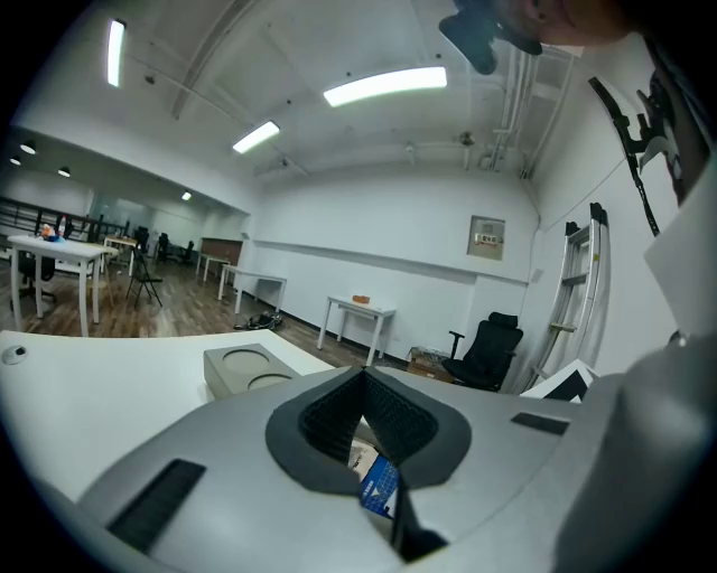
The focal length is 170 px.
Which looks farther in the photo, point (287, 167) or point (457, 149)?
point (287, 167)

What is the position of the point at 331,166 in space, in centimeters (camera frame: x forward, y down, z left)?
(287.7, -229.3, 58.4)

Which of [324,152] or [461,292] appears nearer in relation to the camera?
[461,292]

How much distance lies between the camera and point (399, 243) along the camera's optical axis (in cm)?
230.2

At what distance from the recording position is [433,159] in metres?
2.153

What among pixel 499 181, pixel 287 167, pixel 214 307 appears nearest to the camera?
pixel 499 181

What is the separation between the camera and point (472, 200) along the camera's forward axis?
1935mm

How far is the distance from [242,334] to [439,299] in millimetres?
2160

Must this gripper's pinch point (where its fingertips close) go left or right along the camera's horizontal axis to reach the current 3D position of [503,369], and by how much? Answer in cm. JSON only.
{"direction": "right", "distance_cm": 124.4}

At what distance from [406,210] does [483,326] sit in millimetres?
1838

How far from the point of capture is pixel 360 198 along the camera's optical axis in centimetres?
262.8

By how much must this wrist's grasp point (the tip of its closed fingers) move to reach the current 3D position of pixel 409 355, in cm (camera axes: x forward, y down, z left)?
(207.6, 92.7, -65.4)

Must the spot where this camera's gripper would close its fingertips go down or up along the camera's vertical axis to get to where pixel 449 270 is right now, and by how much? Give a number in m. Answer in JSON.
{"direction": "up", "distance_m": 0.237}

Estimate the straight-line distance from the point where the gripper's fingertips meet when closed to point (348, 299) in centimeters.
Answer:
210.6

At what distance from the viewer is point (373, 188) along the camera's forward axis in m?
2.548

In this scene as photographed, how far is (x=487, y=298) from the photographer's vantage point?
180.1cm

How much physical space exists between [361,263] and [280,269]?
1841mm

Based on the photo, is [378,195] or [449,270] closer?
[449,270]

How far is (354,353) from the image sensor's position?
2.304 metres

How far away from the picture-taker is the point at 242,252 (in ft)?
12.767

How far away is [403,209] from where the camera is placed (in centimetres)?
231.9

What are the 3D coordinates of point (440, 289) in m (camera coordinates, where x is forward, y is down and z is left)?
(2.106, 0.067, -1.043)

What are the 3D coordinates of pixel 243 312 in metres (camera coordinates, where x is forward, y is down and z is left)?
(2.595, 0.500, 2.047)

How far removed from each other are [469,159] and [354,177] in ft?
6.217

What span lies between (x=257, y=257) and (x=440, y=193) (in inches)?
160.64

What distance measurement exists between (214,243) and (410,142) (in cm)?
660.3

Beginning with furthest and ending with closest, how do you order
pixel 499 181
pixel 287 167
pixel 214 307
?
1. pixel 287 167
2. pixel 214 307
3. pixel 499 181
